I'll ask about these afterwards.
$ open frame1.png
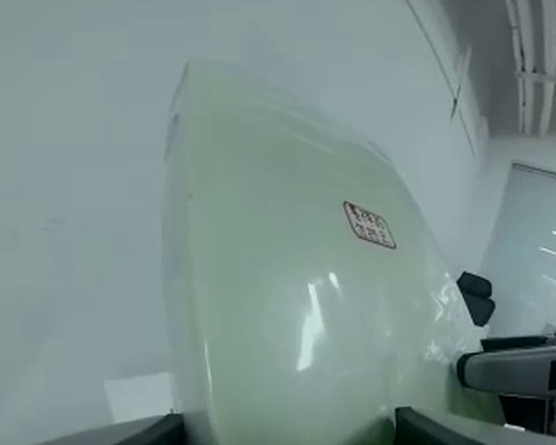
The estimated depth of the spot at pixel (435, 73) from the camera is 1.22 meters.
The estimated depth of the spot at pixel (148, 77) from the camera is 0.49 meters.
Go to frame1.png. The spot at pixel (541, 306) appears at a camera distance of 1.69 meters.
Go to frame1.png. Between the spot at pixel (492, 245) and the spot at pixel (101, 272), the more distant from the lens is the spot at pixel (492, 245).
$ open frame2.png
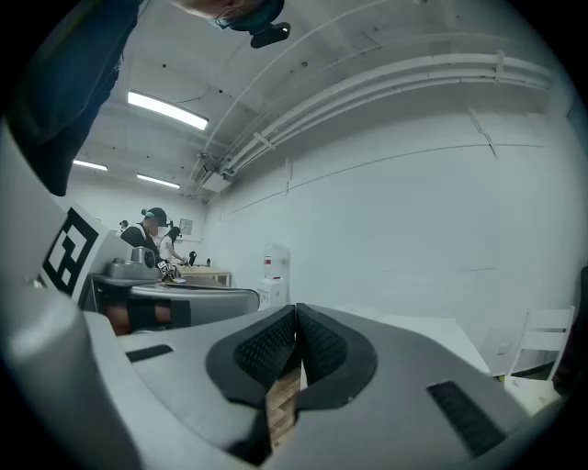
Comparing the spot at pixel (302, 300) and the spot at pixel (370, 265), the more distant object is the spot at pixel (302, 300).
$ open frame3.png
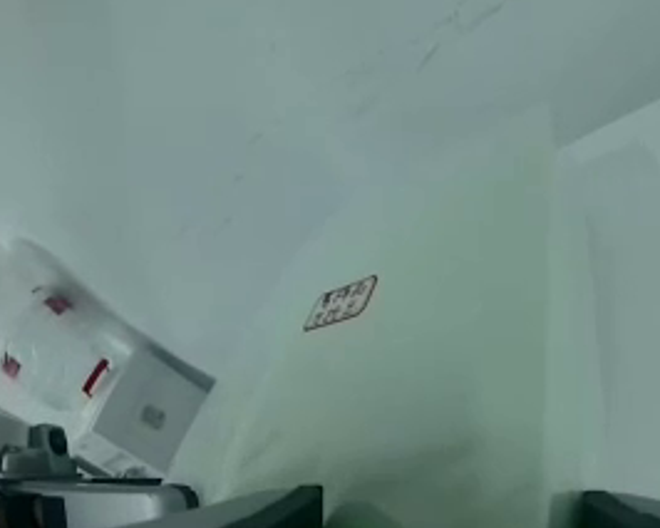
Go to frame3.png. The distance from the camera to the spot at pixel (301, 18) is 0.52 meters.
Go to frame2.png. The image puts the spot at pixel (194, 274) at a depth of 2.29 meters.
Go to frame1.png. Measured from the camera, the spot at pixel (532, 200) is 1.95 meters away.
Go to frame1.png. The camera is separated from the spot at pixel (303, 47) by 0.70 meters.
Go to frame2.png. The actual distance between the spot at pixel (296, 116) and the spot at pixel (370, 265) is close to 1.90 meters.
